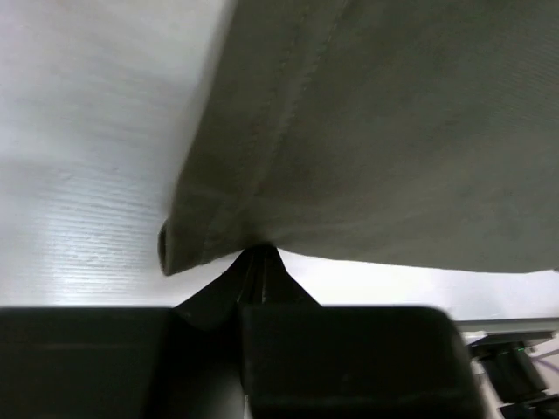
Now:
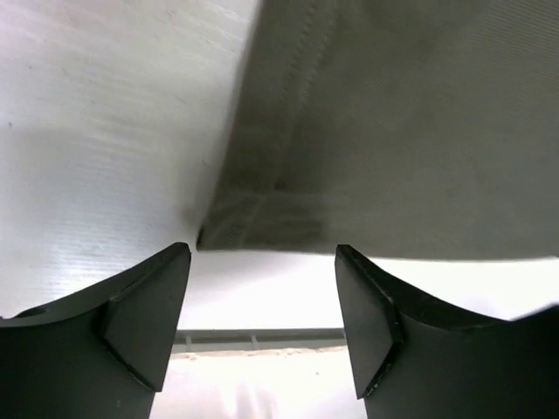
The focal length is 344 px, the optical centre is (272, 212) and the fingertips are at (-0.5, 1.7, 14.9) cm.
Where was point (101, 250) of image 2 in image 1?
[100, 261]
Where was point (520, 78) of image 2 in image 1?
out of view
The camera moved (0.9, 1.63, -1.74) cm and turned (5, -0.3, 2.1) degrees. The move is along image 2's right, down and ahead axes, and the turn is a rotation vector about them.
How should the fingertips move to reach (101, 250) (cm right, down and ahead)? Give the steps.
Same point in image 1: (100, 261)
Lens distortion: small
Without the rotation = (100, 261) rotated by (-5, 0.3, -2.1) degrees = (102, 298)
Parallax in y = 298 - 250 = 48 px
Pixels from centre = 298 - 212 = 86 px
Depth = (focal length × move down - pixels from centre × move ahead) / parallax = (344 × 1.63 - 86 × (-1.74)) / 48 = (560.72 - (-149.64)) / 48 = 710.36 / 48 = 14.8 cm
Right of the camera = (x - centre x) × depth / focal length = (101 - 272) × 14.8 / 344 = -7.4 cm
Down from the camera = (y - centre y) × depth / focal length = (250 - 212) × 14.8 / 344 = 1.6 cm
Offset = (right, down, depth) - fingertips = (-7.4, 1.6, 14.8) - (-0.5, 1.7, 14.9) = (-6.9, -0.1, -0.1) cm
Between the fingers? no
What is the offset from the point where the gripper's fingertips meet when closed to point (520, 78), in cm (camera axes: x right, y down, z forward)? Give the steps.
Same point in image 1: out of view, so can't triangulate
Estimated depth ≈ 13.1 cm
Right of the camera ≈ 9.6 cm
Down from the camera ≈ -5.2 cm
Offset = (right, down, depth) - fingertips = (9.6, -5.2, 13.1) - (-0.5, 1.7, 14.9) = (10.1, -6.9, -1.8) cm
Between the fingers? no
